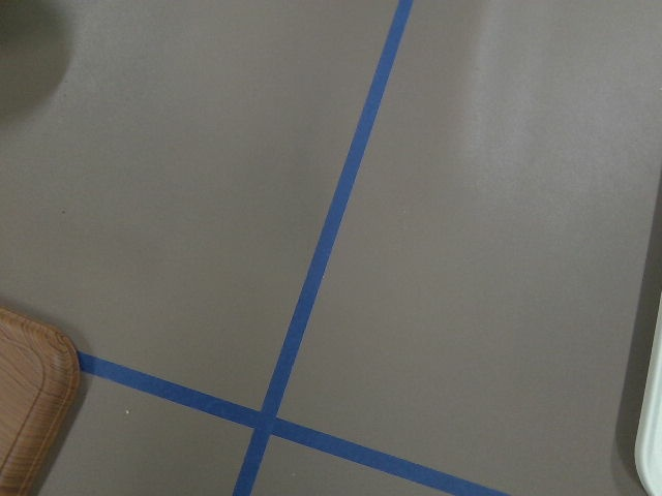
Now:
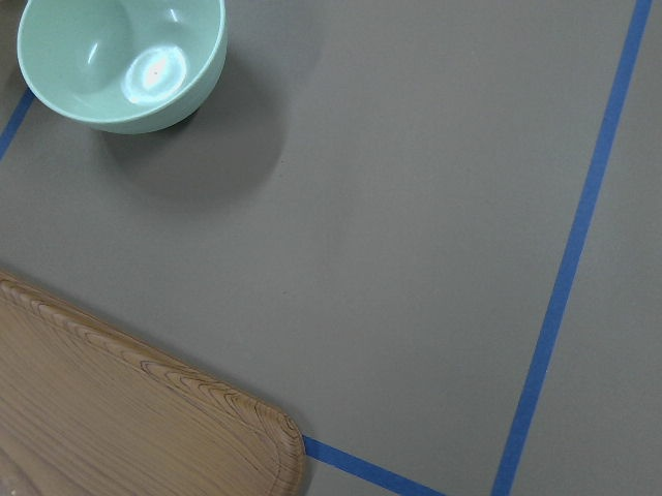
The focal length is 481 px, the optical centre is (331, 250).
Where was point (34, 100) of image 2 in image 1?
out of view
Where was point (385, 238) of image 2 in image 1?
[172, 152]
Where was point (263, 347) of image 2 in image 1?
[37, 265]
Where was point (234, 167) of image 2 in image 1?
[14, 82]
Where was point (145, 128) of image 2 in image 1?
out of view
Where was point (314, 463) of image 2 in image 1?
[90, 378]
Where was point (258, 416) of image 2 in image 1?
[24, 332]
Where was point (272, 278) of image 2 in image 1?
[51, 194]
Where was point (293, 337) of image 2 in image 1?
[70, 253]
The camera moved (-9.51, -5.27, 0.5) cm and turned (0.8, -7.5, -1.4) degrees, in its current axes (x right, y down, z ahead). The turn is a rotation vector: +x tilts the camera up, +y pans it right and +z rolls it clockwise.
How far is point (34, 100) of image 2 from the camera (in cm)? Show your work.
Match in image 1: out of view, so can't triangulate
Depth ≈ 36.0 cm
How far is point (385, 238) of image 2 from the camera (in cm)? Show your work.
Match in image 1: (172, 152)
Lens distortion: small
Corrected for the turn = (172, 152) rotated by (-0.8, 7.5, 1.4) degrees = (242, 159)
Shift in x = 242 - 385 = -143 px
Pixels from centre = 242 - 331 = -89 px
Depth = (focal length · move right - pixels from centre · move ahead) / shift = (481 · (-9.51) - (-89) · 0.5) / (-143) = (-4574.31 - (-44.5)) / (-143) = -4529.81 / (-143) = 31.7 cm
